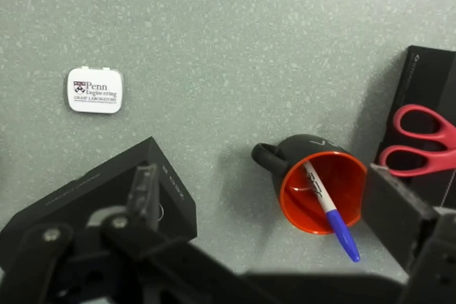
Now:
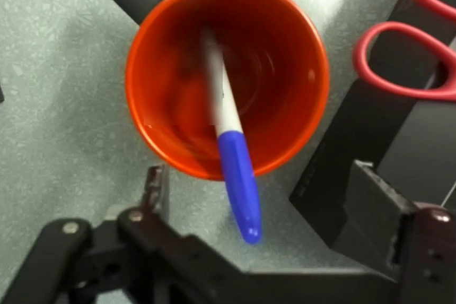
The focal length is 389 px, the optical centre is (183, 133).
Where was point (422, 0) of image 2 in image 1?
[404, 134]
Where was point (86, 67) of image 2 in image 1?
[233, 175]
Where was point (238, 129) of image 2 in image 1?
[335, 209]
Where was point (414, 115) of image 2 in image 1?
[414, 180]
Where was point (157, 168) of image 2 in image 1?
on the gripper
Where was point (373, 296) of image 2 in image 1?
on the gripper
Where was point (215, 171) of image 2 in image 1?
[327, 228]
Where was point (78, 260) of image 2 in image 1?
on the gripper
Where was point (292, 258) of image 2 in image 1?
[368, 237]
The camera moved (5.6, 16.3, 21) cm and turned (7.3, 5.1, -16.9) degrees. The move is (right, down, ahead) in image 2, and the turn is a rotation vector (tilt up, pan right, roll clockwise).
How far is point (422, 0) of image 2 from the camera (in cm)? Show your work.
Match in image 1: (404, 134)
Lens distortion: small
With the camera's turn undone = (404, 134) rotated by (-7.3, -5.1, 16.9) degrees = (348, 240)
Parallax in y = 240 - 0 = 240 px
Pixels from centre = 240 - 133 = 107 px
Depth = (focal length × move down - pixels from centre × move ahead) / parallax = (389 × 16.3 - 107 × 21) / 240 = (6340.7 - 2247) / 240 = 4093.7 / 240 = 17.1 cm
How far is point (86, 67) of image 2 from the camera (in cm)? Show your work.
Match in image 1: (233, 175)
Lens distortion: small
With the camera's turn undone = (233, 175) rotated by (-7.3, -5.1, 16.9) degrees = (177, 233)
Parallax in y = 233 - 67 = 166 px
Pixels from centre = 233 - 133 = 100 px
Depth = (focal length × move down - pixels from centre × move ahead) / parallax = (389 × 16.3 - 100 × 21) / 166 = (6340.7 - 2100) / 166 = 4240.7 / 166 = 25.5 cm
